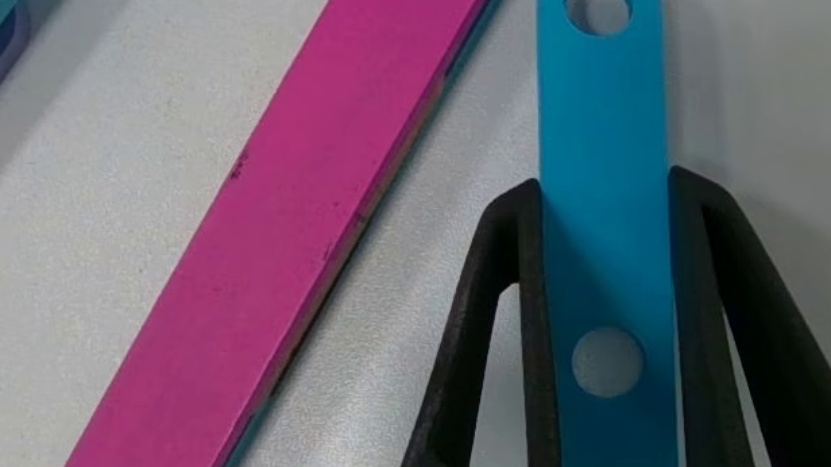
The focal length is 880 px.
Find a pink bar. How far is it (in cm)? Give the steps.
Pixel: (359, 89)
Edges: (220, 187), (346, 258)
Size in the image = √((346 − 220)² + (258 − 187)²) = 145 px
Real size ≈ 2.1 cm
Depth = focal length × real size / size in the image = 880 × 2.1 / 145 = 12.7 cm
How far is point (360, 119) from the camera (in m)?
0.12
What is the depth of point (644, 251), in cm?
12.1
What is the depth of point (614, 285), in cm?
12.1
